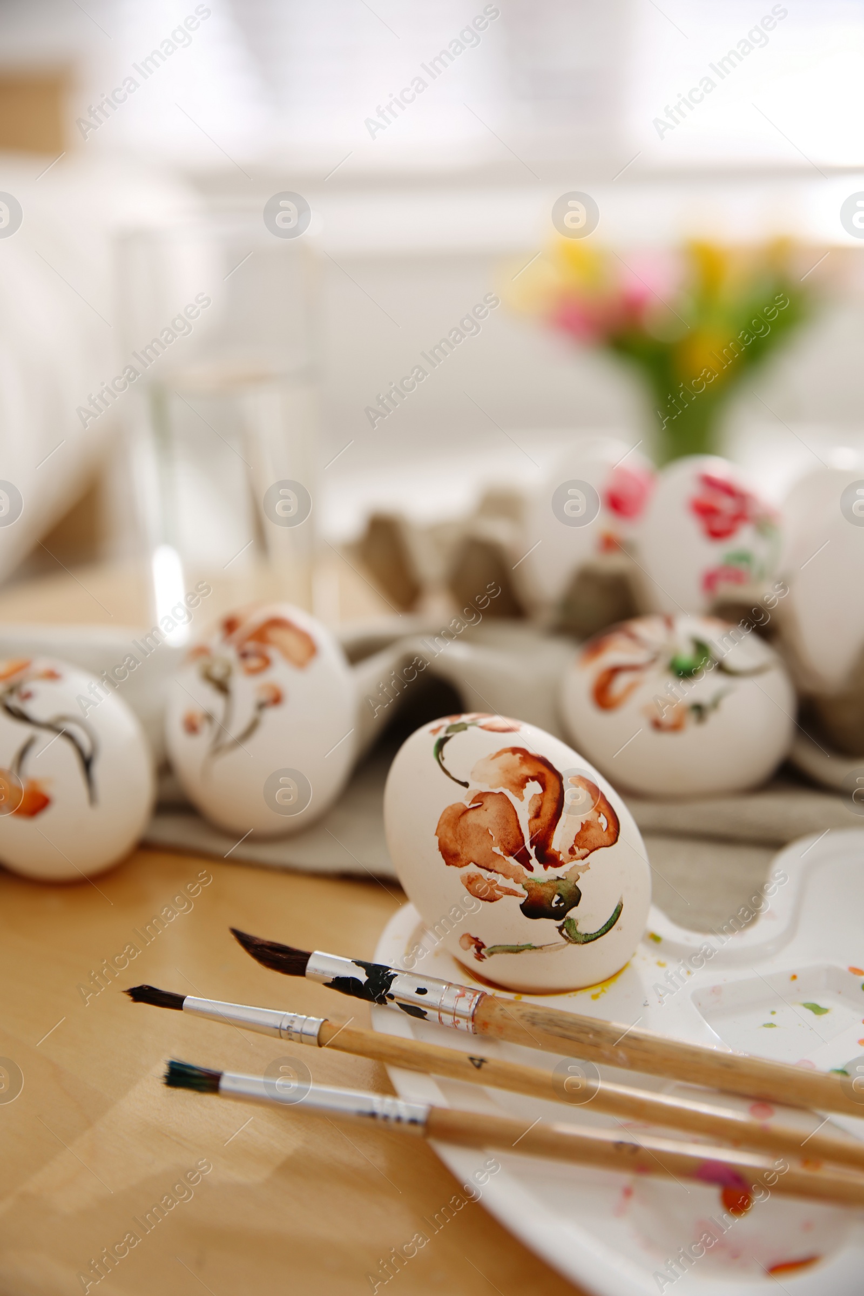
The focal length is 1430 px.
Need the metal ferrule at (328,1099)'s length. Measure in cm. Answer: 3.3 centimetres, roughly.
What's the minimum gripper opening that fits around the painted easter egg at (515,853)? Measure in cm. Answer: Somewhere near 4.5 centimetres.
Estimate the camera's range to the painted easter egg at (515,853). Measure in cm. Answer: About 25.0 centimetres from the camera.
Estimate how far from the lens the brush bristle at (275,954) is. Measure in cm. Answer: The camera is 25.2 centimetres from the brush bristle at (275,954).
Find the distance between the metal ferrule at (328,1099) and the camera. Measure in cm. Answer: Somewhere near 22.8 centimetres.
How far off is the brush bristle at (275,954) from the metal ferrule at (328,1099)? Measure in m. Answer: About 0.032 metres, straight-line.
